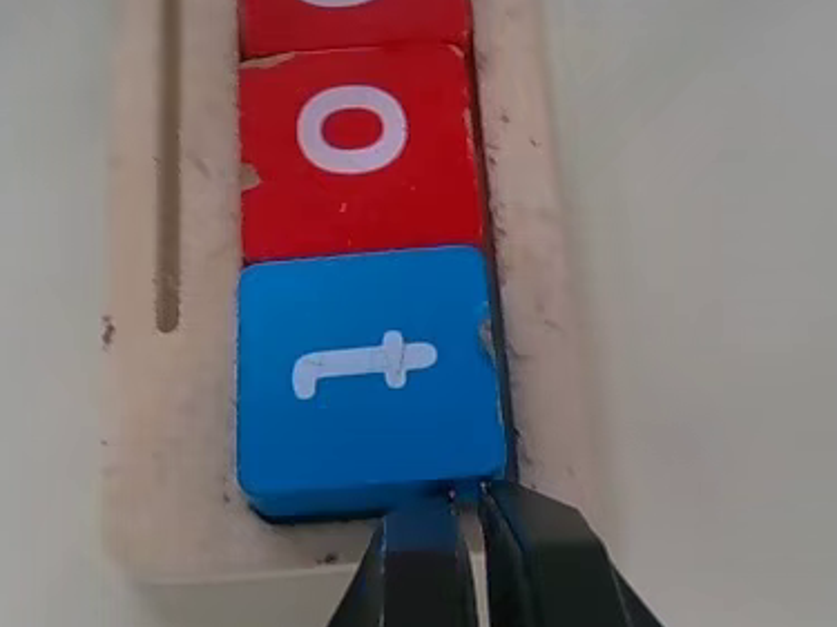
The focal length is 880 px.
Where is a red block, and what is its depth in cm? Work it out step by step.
Pixel: (356, 137)
Edges: (243, 160), (472, 142)
Span in the image = sqrt((472 - 243)**2 + (160 - 142)**2) = 230 px
Actual span ~ 3.0 cm
Depth = focal length * actual span / span in the image = 880 * 3.0 / 230 = 11.5 cm
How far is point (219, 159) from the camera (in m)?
0.120
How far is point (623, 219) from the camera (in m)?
0.130
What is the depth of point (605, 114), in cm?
13.5
